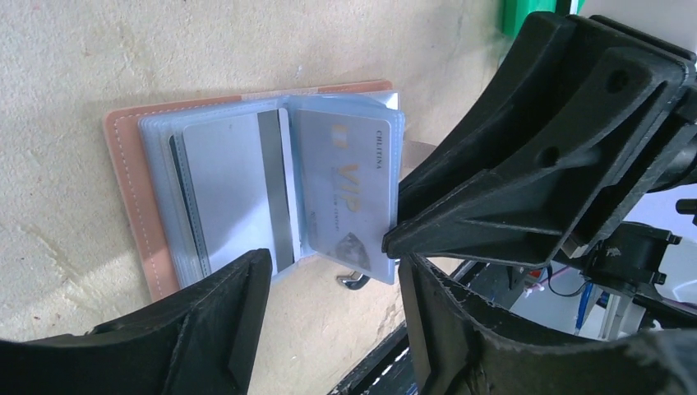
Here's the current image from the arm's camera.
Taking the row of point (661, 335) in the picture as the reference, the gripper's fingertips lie above it.
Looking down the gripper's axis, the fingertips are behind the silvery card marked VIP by 38 millimeters.
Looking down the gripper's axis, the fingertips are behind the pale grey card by 27 millimeters.
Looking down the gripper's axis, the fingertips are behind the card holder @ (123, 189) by 19 millimeters.
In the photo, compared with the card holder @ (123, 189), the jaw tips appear lower.
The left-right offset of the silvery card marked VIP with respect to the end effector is 4 millimeters right.
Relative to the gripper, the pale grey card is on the left.
